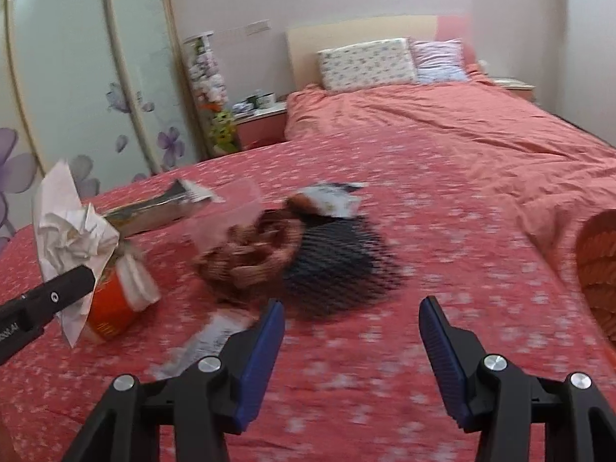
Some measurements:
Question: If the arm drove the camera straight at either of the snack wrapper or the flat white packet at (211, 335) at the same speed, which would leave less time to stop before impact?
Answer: The flat white packet

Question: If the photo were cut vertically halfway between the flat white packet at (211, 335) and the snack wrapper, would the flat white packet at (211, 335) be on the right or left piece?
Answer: Left

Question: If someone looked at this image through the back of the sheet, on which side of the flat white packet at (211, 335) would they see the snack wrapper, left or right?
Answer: Left

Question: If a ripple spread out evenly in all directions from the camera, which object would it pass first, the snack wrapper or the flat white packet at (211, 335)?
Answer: The flat white packet

